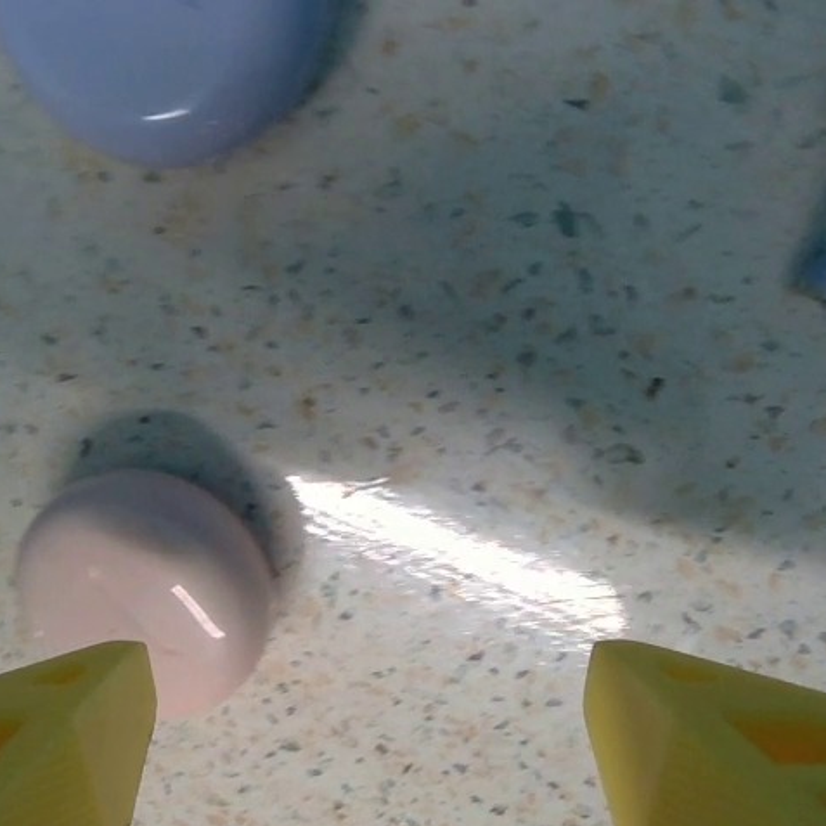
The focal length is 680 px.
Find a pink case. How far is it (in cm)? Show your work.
Position in the image: (149, 589)
Edges: (31, 521), (264, 650)
Span in pixels = √((264 − 31)² + (650 − 521)²) = 266 px
Actual span ≈ 4.8 cm
Depth = focal length × actual span / span in pixels = 680 × 4.8 / 266 = 12.3 cm
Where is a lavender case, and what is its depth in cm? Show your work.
Position in the image: (156, 71)
Edges: (26, 83), (314, 83)
Span in pixels = 314 − 26 = 288 px
Actual span ≈ 3.9 cm
Depth = focal length × actual span / span in pixels = 680 × 3.9 / 288 = 9.2 cm
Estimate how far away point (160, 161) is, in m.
0.10
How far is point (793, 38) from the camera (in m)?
0.09
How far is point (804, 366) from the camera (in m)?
0.10
